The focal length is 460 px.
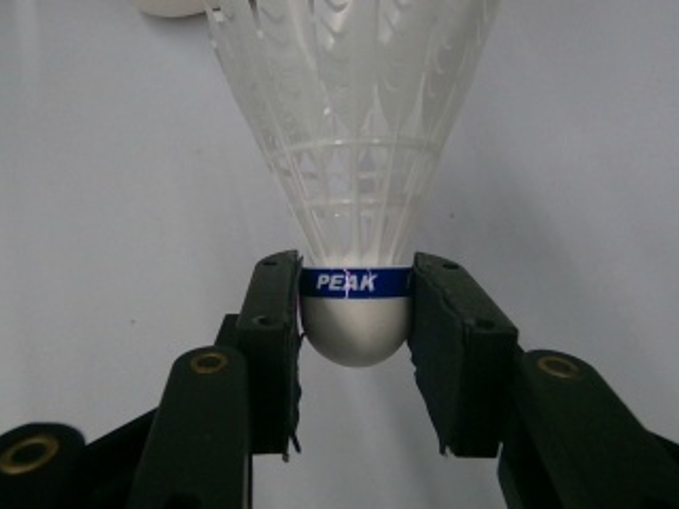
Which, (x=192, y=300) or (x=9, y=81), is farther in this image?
(x=9, y=81)

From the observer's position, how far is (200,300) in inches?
6.61

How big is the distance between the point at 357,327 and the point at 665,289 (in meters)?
0.139

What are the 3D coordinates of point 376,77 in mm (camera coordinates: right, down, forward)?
(6, -29, 77)

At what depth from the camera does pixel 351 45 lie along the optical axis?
75mm

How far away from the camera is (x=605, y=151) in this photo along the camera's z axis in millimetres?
189

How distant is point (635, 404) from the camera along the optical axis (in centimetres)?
15.9

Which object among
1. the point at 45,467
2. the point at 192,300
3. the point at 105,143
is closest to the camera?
the point at 45,467

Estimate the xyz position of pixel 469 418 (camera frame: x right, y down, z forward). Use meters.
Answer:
(0.021, 0.026, 0.074)

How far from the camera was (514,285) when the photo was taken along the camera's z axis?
17.2 centimetres

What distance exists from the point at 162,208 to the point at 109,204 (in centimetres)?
2.2

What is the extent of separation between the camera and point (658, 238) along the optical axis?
0.178 m

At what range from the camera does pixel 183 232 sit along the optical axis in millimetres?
177

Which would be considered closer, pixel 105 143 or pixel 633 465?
pixel 633 465

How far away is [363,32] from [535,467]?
69mm

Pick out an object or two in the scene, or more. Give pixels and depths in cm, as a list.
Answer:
- white plastic shuttlecock (355, 168): 8.3 cm

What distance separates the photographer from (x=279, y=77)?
0.078m
